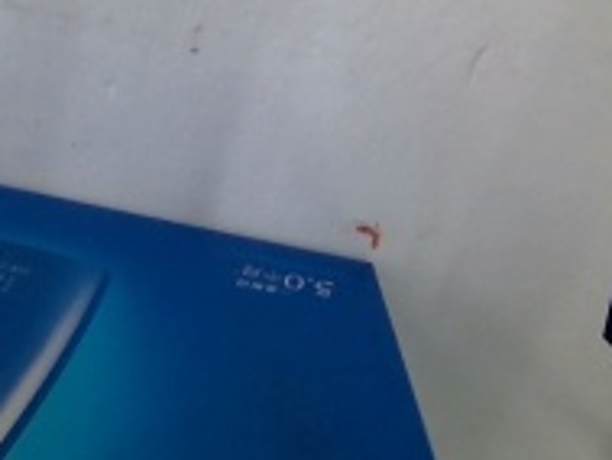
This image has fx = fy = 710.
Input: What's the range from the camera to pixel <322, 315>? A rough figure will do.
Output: 22 cm
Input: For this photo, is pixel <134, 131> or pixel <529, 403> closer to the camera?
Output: pixel <134, 131>
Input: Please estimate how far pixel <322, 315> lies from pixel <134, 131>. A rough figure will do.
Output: 9 cm
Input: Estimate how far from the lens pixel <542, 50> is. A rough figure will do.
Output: 24 cm
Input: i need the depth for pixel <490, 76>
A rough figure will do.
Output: 24 cm
